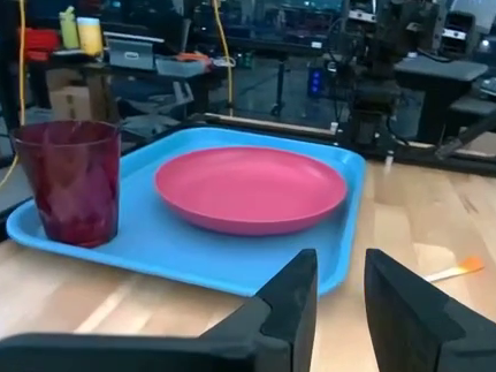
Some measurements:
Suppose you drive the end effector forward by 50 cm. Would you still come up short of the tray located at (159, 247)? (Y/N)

N

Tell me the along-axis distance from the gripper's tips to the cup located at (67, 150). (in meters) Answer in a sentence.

The axial distance from the jaws to the cup located at (67, 150) is 0.229 m.

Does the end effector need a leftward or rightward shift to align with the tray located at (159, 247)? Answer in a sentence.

Horizontally, the tray located at (159, 247) is offset from the gripper to the left.

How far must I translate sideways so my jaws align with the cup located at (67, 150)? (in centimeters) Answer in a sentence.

Compared with the fingertips, the cup located at (67, 150) sits off to the side by 22.4 cm left.

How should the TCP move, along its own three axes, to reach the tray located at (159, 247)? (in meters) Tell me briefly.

Shift 0.170 m left, 0.131 m down and 0.266 m forward.

